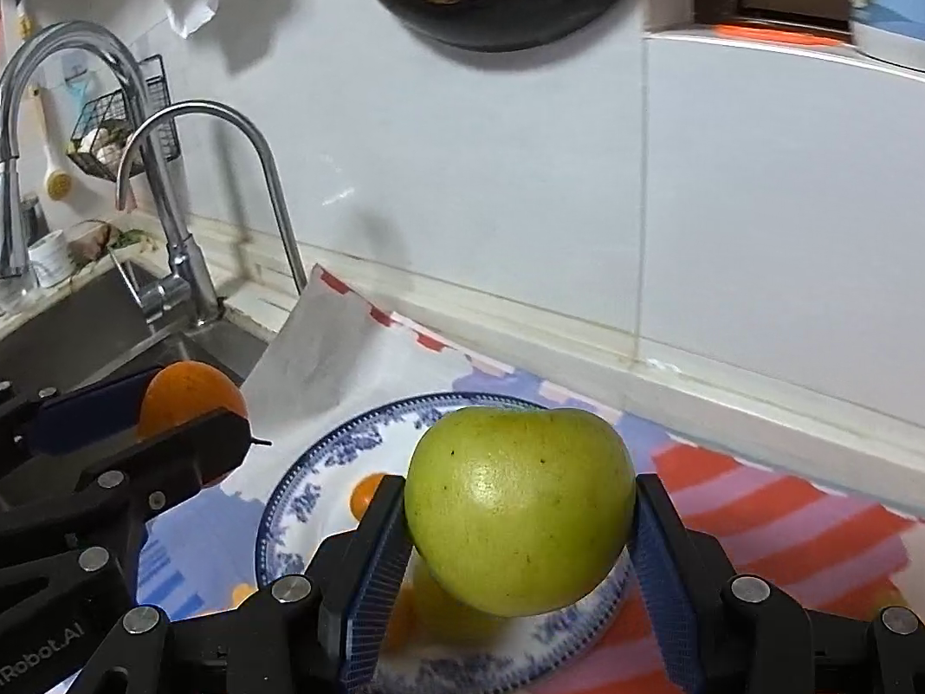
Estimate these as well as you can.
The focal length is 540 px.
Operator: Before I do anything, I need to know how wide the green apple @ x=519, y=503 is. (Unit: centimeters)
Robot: Approx. 4.7 cm.
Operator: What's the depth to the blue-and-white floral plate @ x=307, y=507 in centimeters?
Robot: Approx. 30.1 cm.
